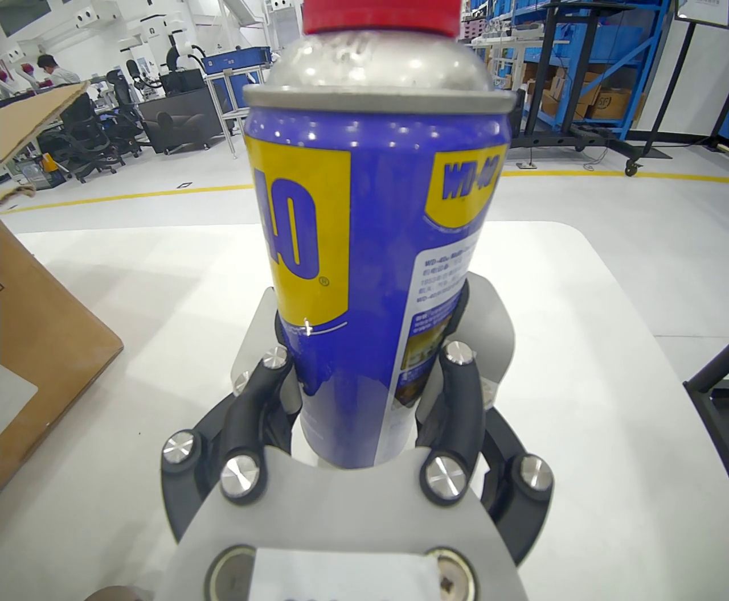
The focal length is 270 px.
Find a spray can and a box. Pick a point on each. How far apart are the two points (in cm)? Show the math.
Spray can: at (378, 126), depth ≈ 4.9 cm
Box: at (611, 105), depth ≈ 205.6 cm
Difference in the image plane ≈ 266.8 cm
Depth difference = 205.6 − 4.9 = 200.7 cm
Straight-line distance = √(difference in the image plane² + depth difference²) = √(266.8² + 200.7²) = 333.9 cm
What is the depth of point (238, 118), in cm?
300.1
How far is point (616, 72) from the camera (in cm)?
193.1
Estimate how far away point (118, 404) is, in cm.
21.2
